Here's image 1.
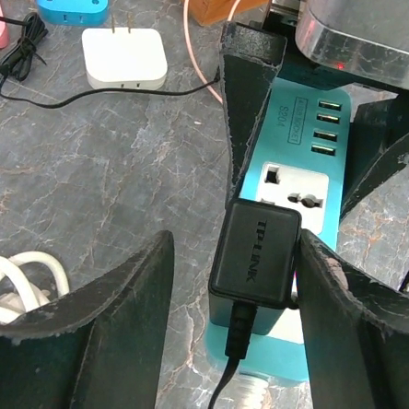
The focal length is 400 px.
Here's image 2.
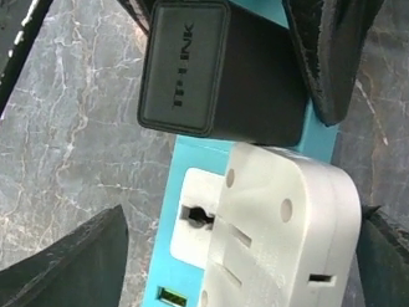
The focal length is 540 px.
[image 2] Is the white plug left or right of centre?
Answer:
right
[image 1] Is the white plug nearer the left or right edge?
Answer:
left
